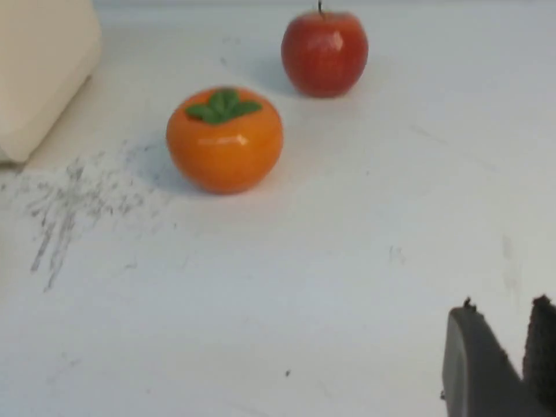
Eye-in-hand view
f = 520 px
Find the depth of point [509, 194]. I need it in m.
0.357m.
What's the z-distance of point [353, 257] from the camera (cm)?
31.8cm.
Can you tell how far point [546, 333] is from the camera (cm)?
9.6cm.
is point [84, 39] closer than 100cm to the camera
Yes.
